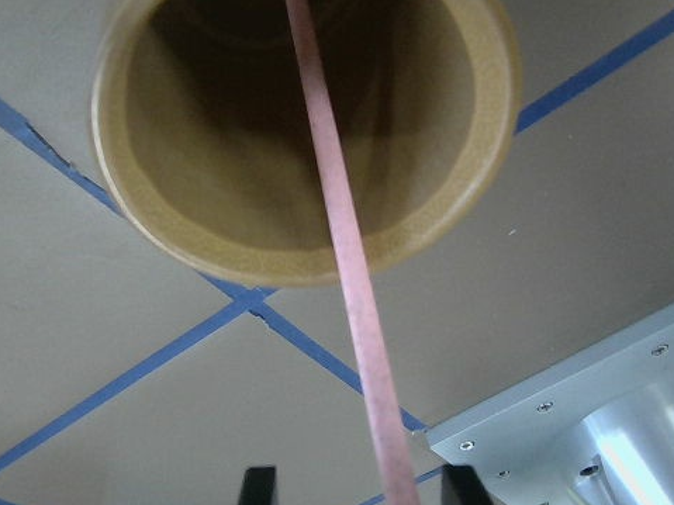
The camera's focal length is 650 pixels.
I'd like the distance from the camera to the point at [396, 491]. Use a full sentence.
In camera coordinates, the point at [396, 491] has a depth of 13.4 cm.
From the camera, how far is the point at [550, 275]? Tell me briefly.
The point at [550, 275] sits 36.5 cm from the camera.
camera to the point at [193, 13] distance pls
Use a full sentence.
Along the camera's viewing axis, the point at [193, 13] is 21.7 cm out.
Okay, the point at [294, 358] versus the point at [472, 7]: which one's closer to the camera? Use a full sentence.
Comparing how far the point at [294, 358] and the point at [472, 7] are from the camera, the nearer is the point at [472, 7].
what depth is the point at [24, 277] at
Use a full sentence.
The distance from the camera to the point at [24, 277] is 29.9 cm.
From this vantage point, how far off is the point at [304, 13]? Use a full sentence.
The distance from the camera to the point at [304, 13] is 16.4 cm.
